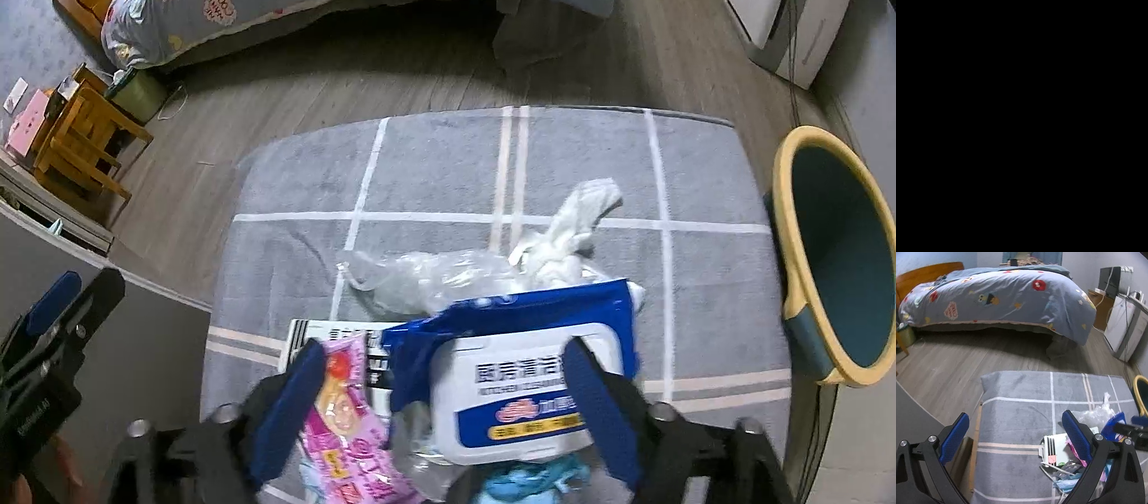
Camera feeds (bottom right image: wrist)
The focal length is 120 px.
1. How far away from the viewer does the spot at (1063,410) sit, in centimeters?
Close to 29.1 cm.
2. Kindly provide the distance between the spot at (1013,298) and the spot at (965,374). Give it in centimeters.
Around 52.8 cm.
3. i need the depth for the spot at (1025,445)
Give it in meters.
Close to 0.230 m.
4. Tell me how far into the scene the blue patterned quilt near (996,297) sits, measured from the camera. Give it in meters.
Looks like 0.593 m.
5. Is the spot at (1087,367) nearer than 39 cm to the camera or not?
No.
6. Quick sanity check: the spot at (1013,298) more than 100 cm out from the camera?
No.
